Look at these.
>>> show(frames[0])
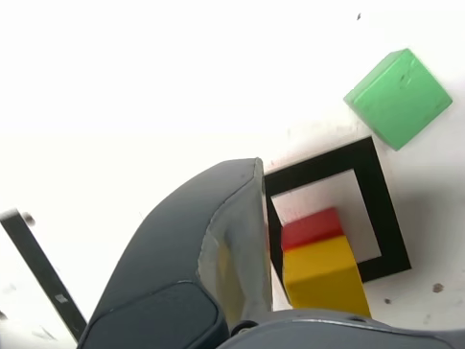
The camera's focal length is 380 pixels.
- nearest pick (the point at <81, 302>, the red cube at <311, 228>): the red cube at <311, 228>
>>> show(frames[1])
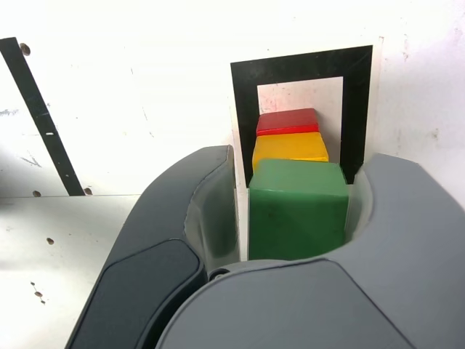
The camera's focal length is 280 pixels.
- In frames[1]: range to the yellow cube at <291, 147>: 17.0cm
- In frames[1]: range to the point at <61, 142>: 26.7cm
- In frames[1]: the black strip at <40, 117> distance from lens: 25.8cm
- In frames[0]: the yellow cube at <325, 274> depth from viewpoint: 20.1cm
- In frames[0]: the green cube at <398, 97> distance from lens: 20.2cm
